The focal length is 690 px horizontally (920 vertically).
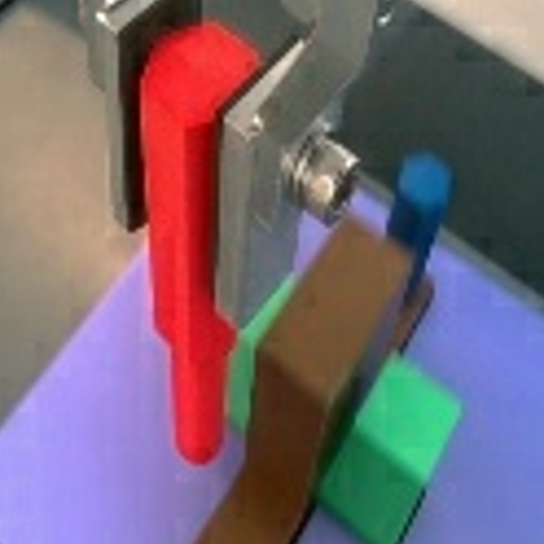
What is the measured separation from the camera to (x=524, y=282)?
436 mm

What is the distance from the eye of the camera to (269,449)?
271 mm

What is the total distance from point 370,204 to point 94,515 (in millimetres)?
193

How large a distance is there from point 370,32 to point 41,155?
0.39m

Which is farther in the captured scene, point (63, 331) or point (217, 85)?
point (63, 331)

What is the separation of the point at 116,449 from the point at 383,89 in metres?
0.23

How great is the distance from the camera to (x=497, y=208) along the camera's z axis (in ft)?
1.39

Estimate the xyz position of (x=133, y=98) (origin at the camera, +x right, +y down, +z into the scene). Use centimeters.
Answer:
(-2.7, -2.5, 13.4)

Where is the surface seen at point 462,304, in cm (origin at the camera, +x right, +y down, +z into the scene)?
(9.3, 1.3, 35.9)

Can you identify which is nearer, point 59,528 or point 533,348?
point 59,528

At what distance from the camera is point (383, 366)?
286mm

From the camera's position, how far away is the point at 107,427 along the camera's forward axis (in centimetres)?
30.5

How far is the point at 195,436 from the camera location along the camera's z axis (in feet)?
0.62

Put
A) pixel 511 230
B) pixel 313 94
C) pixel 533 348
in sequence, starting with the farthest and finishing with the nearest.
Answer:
pixel 511 230
pixel 533 348
pixel 313 94

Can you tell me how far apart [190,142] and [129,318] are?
8.71 inches

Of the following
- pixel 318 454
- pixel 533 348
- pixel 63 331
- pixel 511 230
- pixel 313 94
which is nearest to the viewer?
pixel 313 94

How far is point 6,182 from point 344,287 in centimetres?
27.7

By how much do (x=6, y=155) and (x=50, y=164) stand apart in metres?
0.03

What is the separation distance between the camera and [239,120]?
115 mm

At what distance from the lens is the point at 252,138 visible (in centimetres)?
11.4

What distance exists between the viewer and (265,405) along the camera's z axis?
0.839ft

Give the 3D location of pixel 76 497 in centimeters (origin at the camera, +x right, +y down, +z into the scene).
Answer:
(-8.5, 7.4, 28.7)

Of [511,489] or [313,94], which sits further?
[511,489]
